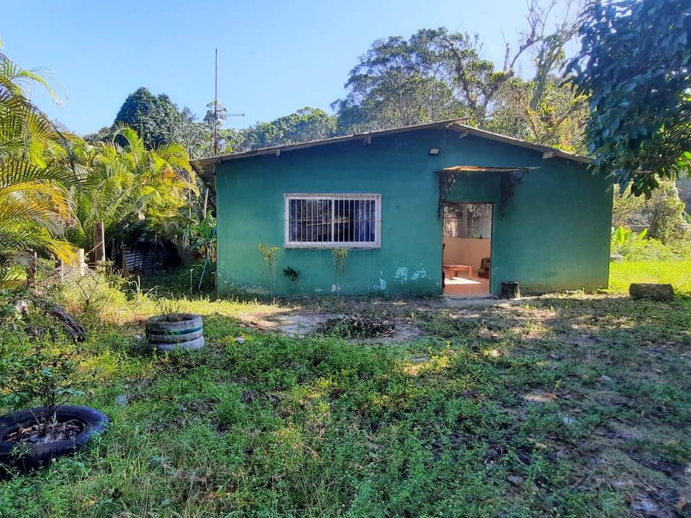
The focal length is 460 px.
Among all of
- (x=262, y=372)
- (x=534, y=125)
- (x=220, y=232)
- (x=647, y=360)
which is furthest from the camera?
(x=534, y=125)

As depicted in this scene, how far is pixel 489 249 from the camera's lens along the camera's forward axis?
11285 millimetres

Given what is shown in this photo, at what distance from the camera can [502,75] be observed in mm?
19744

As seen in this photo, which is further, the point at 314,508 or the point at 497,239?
the point at 497,239

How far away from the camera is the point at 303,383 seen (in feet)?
14.2

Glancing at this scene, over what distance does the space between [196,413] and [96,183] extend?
6093mm

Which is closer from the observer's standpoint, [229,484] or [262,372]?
[229,484]

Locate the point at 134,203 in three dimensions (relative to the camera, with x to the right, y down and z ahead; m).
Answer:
(-5.10, -1.34, 10.66)

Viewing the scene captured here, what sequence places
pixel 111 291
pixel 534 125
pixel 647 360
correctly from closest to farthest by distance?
pixel 647 360 < pixel 111 291 < pixel 534 125

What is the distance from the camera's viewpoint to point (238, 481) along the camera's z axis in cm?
263

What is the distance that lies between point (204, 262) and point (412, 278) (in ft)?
17.7

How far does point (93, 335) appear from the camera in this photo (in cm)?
555

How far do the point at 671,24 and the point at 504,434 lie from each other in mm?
4286

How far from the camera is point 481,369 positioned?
4885 mm

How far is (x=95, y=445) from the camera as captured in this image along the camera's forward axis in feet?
9.18

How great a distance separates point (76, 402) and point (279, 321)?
3623 mm

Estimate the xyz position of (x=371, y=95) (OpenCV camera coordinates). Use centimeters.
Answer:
(136, -963, 2747)

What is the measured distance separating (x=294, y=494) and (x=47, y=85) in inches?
213

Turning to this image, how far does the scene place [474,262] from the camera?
12452 millimetres

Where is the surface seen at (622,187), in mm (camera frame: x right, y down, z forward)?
(3363, -881, 6063)

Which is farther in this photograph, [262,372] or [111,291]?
[111,291]

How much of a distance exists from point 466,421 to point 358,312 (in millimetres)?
4409

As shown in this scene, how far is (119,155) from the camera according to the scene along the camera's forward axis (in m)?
11.0
